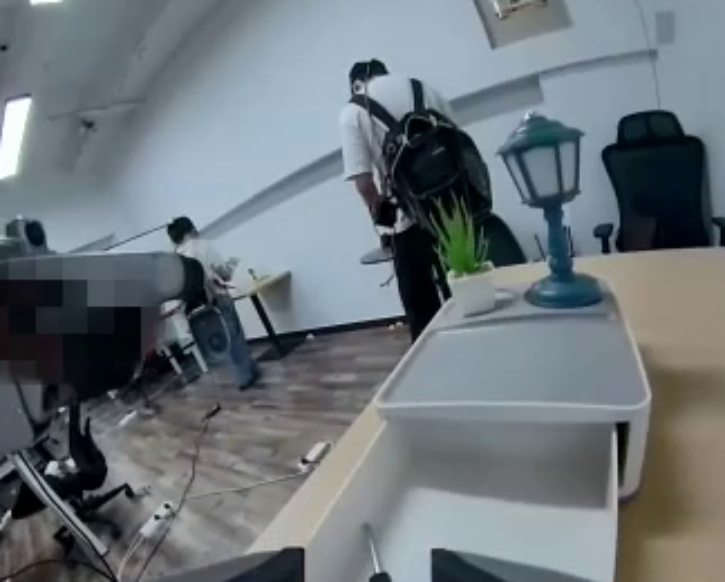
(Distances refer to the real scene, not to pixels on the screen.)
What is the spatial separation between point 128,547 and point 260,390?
151.7cm

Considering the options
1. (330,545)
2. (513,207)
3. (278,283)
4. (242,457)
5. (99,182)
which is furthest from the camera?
(99,182)

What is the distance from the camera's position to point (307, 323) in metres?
3.40

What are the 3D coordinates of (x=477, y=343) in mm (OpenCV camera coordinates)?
(110, 47, 307)

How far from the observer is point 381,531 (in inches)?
8.00

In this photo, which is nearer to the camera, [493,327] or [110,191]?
[493,327]

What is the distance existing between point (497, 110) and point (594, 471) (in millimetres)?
2256

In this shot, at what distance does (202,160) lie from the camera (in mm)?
3187

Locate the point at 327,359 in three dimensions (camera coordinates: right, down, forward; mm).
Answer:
(-287, 550, 2702)

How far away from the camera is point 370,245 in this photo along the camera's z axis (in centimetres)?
273.6

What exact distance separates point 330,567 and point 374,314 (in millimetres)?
2777

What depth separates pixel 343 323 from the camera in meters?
3.15

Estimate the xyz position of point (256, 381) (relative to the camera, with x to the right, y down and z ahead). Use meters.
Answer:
(-0.937, 0.762, 2.773)

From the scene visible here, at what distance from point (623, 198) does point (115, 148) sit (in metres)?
5.20

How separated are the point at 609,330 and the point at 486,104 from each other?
216.1cm

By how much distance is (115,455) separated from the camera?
7.385 feet

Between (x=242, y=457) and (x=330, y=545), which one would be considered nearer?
(x=330, y=545)

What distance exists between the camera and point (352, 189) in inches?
103.63

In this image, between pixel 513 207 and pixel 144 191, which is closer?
pixel 513 207

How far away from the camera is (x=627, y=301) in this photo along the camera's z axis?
0.45 meters

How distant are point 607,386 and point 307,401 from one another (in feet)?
6.88

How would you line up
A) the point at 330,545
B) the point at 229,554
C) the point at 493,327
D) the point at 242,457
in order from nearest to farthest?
the point at 330,545 → the point at 493,327 → the point at 229,554 → the point at 242,457

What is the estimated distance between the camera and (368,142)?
1.33 meters
